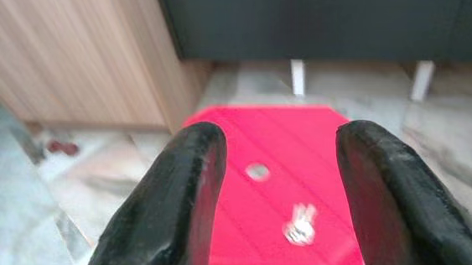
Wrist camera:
**I need the width of the keys at pixel 298,224.**
My estimate is 2.9 centimeters.

**Depth reading at the keys at pixel 298,224?**
38.8 centimeters or so.

